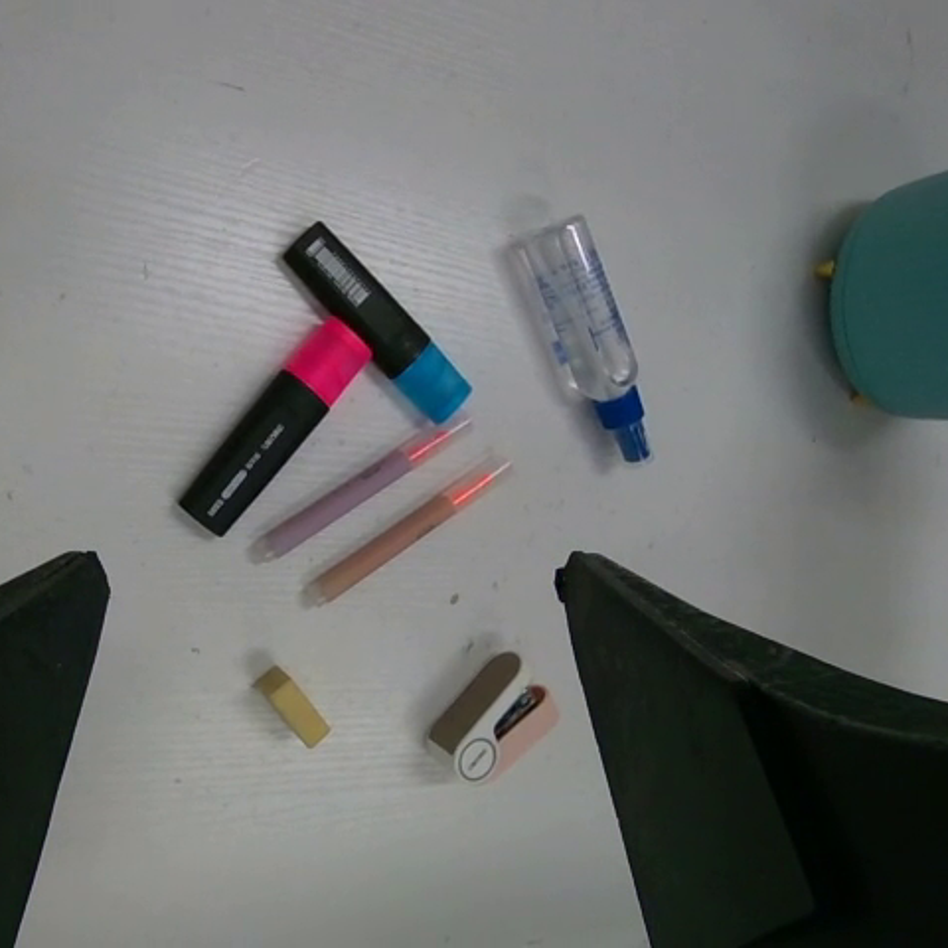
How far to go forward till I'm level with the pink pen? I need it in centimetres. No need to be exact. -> 16
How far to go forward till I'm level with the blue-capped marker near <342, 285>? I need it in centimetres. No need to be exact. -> 20
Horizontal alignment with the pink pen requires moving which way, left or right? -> right
